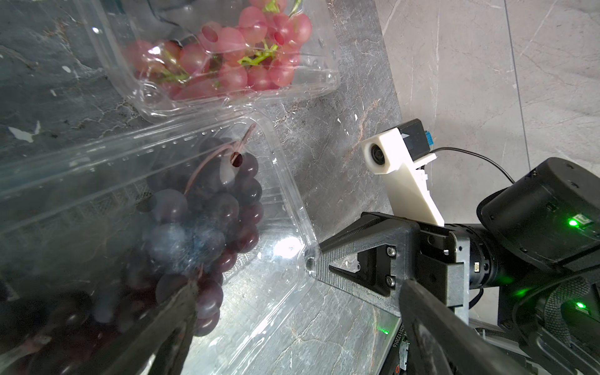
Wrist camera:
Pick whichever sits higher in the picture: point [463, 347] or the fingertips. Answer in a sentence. The fingertips are higher in the picture.
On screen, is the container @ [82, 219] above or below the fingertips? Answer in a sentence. In the photo, the container @ [82, 219] is above the fingertips.
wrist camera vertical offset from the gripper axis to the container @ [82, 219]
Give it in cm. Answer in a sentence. Jog 1.3 centimetres up.
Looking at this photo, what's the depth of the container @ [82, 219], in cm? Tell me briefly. 12.2 centimetres, roughly.
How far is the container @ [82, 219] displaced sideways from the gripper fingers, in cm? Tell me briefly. Probably 12.6 centimetres left.
